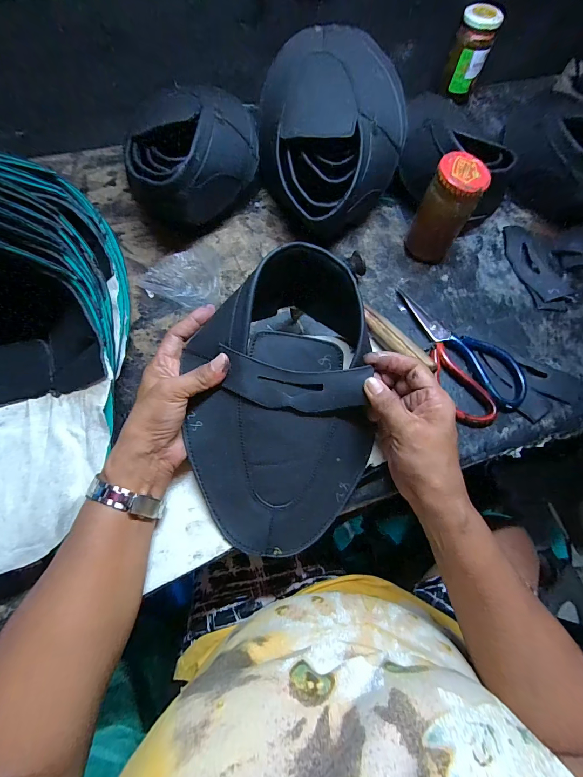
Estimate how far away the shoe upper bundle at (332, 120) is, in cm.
46.0
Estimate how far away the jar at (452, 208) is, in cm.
42.8
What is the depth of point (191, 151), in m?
0.38
